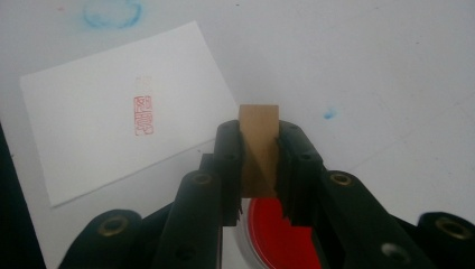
> Need depth of the small tan wooden block from the camera. Report lengths in metres. Leave out the unit.
0.098
> At what distance from the camera does the paper appear (metres)? Leave out the unit.
0.186
> How long is the paper at its longest point (metres)? Leave out the unit.
0.145
